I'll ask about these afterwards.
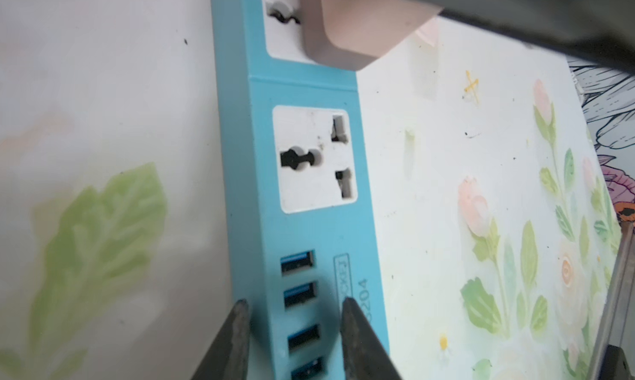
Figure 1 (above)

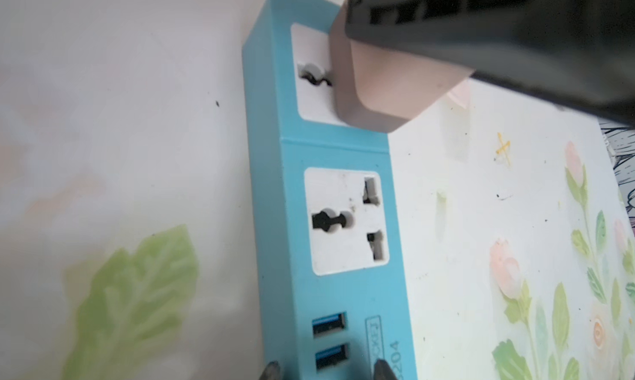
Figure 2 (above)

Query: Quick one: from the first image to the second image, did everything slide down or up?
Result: down
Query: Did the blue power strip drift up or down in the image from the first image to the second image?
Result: down
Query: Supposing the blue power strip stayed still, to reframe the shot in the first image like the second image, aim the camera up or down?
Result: up
